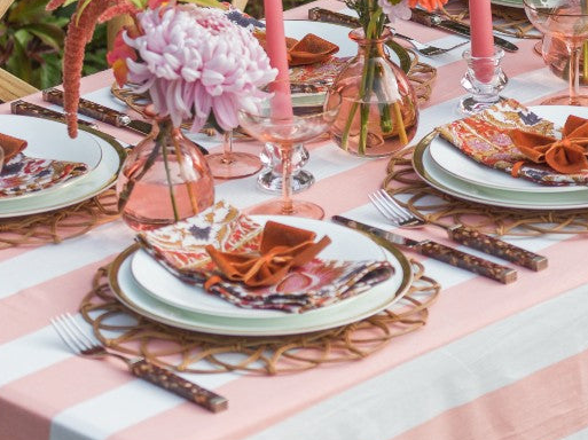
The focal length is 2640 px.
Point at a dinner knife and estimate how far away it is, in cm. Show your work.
Location: (436, 251)
Endpoints: (332, 217), (516, 276)
Apparent size = √((516 - 332)² + (276 - 217)²) = 193 px
True size ≈ 19.1 cm
Depth = focal length · true size / apparent size = 2640 · 19.1 / 193 = 261.3 cm
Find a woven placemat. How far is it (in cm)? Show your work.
Location: (252, 348)
Endpoints: (101, 338), (424, 324)
Apparent size = √((424 - 101)² + (338 - 324)²) = 323 px
True size ≈ 30.1 cm
Depth = focal length · true size / apparent size = 2640 · 30.1 / 323 = 246.0 cm
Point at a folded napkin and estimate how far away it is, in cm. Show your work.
Location: (258, 261)
Endpoints: (139, 236), (389, 277)
Apparent size = √((389 - 139)² + (277 - 236)²) = 253 px
True size ≈ 24.3 cm
Depth = focal length · true size / apparent size = 2640 · 24.3 / 253 = 253.6 cm
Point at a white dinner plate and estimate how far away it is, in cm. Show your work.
Location: (240, 320)
Endpoints: (120, 299), (409, 281)
Apparent size = √((409 - 120)² + (299 - 281)²) = 290 px
True size ≈ 27.2 cm
Depth = focal length · true size / apparent size = 2640 · 27.2 / 290 = 247.6 cm
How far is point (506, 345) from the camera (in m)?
2.50
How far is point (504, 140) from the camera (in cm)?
284.6
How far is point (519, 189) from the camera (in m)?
2.72
